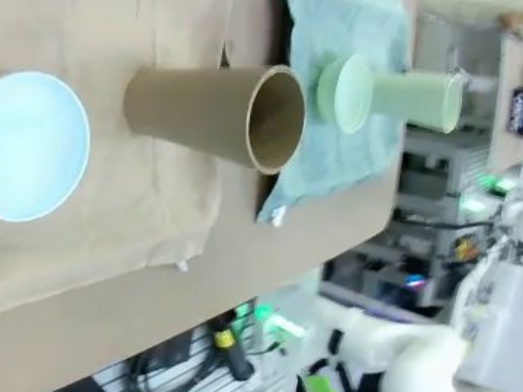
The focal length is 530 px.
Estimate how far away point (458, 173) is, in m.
2.146
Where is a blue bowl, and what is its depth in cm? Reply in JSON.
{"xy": [21, 147], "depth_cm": 39.3}
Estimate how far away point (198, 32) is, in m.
0.544
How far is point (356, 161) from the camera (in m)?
0.877
